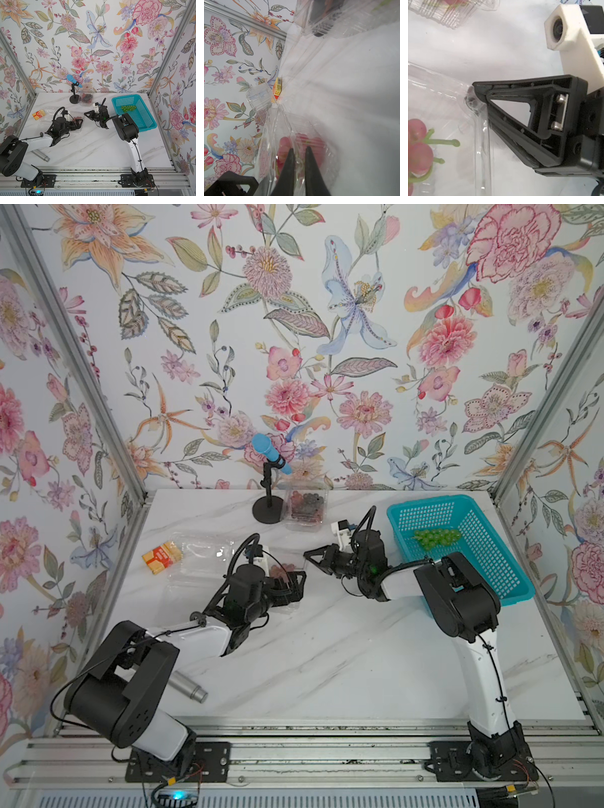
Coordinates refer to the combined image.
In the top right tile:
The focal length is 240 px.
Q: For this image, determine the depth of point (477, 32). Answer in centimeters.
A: 32.6 centimetres
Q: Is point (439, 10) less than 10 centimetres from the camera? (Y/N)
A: N
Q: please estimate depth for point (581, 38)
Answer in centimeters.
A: 19.8 centimetres
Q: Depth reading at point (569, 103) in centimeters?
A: 16.6 centimetres
